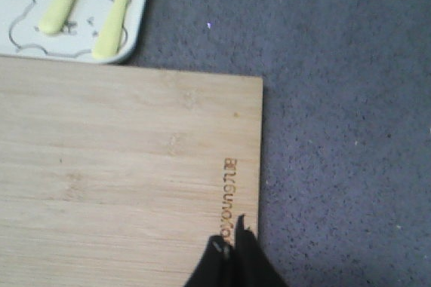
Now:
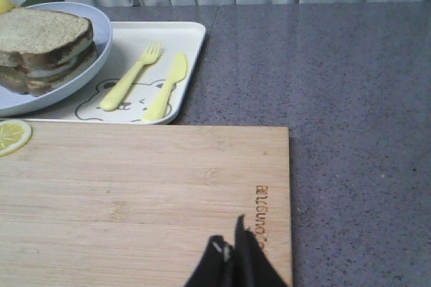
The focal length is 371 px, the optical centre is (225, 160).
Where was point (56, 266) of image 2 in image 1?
[12, 254]
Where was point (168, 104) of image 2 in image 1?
[123, 28]
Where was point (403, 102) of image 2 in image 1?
[392, 41]
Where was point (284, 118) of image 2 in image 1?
[259, 58]
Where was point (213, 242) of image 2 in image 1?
on the gripper
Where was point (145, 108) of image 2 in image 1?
[95, 33]
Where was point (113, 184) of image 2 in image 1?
[64, 151]
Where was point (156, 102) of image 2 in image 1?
[108, 26]
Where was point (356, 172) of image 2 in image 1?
[330, 136]
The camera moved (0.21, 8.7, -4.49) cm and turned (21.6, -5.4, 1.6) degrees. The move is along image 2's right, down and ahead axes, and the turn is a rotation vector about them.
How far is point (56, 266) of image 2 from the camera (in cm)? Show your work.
Same point in image 1: (12, 254)
Lens distortion: small
With the camera's turn undone = (12, 254) rotated by (-21.6, 5.4, -1.6) degrees = (26, 424)
Parallax in y = 424 − 266 = 158 px
Pixels from centre = 424 − 160 = 264 px
Depth = (focal length × move down − pixels from centre × move ahead) / parallax = (371 × 8.7 − 264 × (-4.49)) / 158 = (3227.7 − (-1185.36)) / 158 = 4413.06 / 158 = 27.9 cm
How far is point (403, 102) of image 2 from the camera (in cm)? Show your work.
Same point in image 1: (392, 41)
Lens distortion: small
With the camera's turn undone = (392, 41) rotated by (-21.6, 5.4, -1.6) degrees = (425, 178)
Parallax in y = 178 − 102 = 76 px
Pixels from centre = 178 − 160 = 18 px
Depth = (focal length × move down − pixels from centre × move ahead) / parallax = (371 × 8.7 − 18 × (-4.49)) / 76 = (3227.7 − (-80.82)) / 76 = 3308.52 / 76 = 43.5 cm
